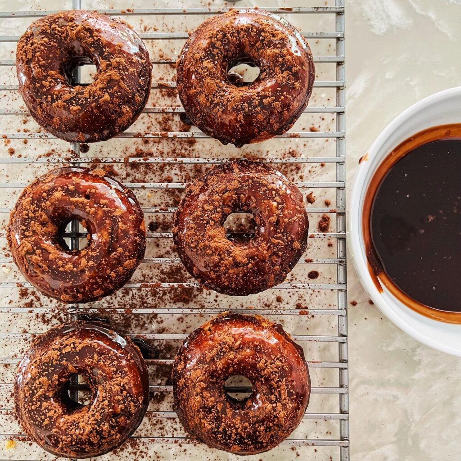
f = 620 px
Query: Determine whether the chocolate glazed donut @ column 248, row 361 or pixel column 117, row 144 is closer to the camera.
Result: chocolate glazed donut @ column 248, row 361
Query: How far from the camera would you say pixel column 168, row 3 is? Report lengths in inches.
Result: 16.2
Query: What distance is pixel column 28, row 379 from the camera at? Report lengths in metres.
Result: 0.358
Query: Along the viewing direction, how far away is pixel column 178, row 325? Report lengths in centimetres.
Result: 41.0
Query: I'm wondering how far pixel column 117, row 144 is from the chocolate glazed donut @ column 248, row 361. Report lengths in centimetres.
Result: 16.7
